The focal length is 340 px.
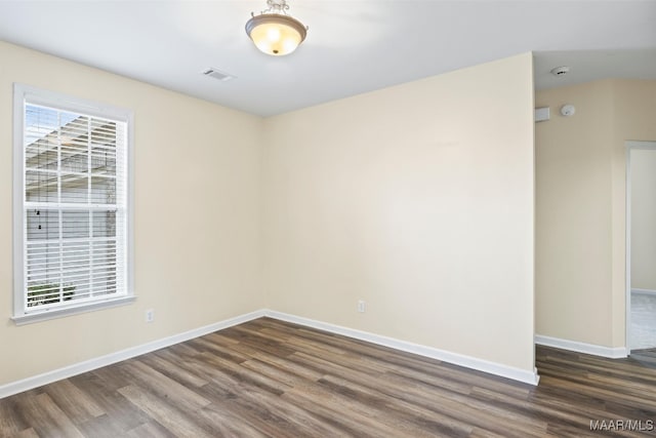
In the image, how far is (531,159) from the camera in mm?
2857

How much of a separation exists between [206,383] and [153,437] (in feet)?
2.33

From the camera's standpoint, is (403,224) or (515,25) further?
(403,224)

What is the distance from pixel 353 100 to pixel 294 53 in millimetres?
1208

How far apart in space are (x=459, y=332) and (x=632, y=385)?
1.37m

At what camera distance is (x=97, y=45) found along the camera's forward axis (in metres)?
2.74

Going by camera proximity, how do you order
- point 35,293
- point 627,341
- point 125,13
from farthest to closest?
point 627,341 > point 35,293 > point 125,13

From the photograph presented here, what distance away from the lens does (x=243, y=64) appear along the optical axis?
3.08m

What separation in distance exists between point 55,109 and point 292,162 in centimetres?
248

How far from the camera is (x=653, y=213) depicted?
18.9 ft

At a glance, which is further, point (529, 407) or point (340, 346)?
point (340, 346)

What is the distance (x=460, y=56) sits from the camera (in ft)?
9.66

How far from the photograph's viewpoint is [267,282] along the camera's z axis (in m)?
4.82

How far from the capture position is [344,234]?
13.3 feet

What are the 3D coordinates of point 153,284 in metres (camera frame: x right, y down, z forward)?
(-1.86, 0.70, 3.62)

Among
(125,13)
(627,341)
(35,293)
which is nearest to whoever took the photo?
(125,13)

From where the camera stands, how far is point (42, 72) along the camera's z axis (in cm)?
287

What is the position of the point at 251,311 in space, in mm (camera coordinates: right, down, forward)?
(-1055, 1274, 4695)

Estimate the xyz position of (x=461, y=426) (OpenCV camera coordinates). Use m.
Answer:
(0.90, 1.40, 2.29)

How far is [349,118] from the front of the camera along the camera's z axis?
3.99 meters

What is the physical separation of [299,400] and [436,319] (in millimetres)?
1552

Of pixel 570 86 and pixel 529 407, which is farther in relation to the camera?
pixel 570 86

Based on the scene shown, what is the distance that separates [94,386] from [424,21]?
3.85 m
